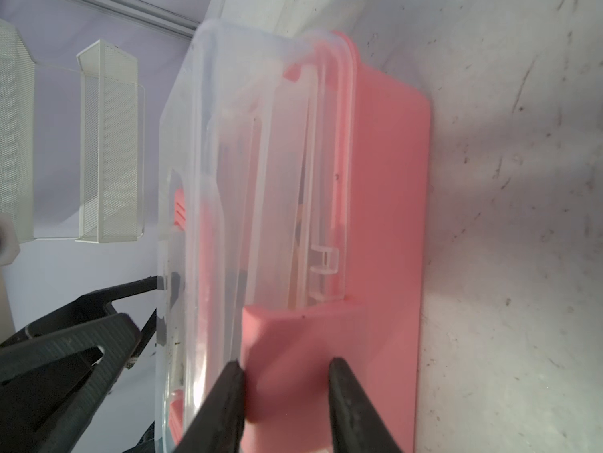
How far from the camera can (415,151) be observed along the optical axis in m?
0.148

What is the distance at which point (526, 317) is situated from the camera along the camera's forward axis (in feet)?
0.406

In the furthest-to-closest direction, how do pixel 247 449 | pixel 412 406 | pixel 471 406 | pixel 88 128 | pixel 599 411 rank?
1. pixel 88 128
2. pixel 412 406
3. pixel 471 406
4. pixel 599 411
5. pixel 247 449

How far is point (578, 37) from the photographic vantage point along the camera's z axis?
0.359ft

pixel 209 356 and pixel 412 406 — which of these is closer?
pixel 209 356

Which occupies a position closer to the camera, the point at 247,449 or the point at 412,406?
the point at 247,449

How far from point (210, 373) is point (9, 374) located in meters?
0.092

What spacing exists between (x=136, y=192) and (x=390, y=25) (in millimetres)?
502

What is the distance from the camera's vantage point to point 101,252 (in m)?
0.580

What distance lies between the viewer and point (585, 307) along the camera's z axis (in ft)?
0.359

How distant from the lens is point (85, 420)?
122mm

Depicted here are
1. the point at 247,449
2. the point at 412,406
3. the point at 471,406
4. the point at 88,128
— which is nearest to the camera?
the point at 247,449

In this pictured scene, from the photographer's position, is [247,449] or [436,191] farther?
[436,191]

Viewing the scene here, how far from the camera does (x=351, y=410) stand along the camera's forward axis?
0.236ft

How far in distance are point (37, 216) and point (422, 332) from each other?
69.0 centimetres

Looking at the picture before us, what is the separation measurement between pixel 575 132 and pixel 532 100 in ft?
0.067

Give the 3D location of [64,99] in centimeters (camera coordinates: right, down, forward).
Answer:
(-49.0, -24.4, 51.9)

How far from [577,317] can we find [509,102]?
86 mm

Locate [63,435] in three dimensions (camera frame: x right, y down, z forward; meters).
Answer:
(-0.109, 0.089, 0.117)

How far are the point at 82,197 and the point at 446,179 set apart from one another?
2.048 feet

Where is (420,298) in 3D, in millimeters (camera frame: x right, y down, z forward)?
(68, 39, 162)

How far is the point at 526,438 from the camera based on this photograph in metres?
0.124

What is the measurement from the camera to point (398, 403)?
15.8cm
